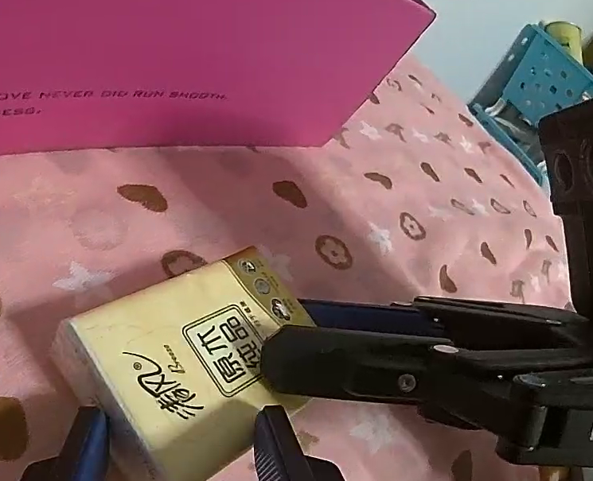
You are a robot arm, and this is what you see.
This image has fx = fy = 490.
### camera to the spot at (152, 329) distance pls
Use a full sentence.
Relative to the camera, the spot at (152, 329) sits at a depth of 121 millimeters.

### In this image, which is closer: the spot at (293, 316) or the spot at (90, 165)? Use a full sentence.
The nearer to the camera, of the spot at (293, 316) and the spot at (90, 165), is the spot at (293, 316).

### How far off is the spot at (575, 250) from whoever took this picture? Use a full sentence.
Relative to the camera, the spot at (575, 250) sits at a depth of 184 millimeters.

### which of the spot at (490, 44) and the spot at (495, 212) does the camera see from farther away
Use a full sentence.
Seen from the camera, of the spot at (490, 44) and the spot at (495, 212) the further one is the spot at (490, 44).

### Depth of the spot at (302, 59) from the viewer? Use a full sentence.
The photo places the spot at (302, 59) at a depth of 210 millimeters.

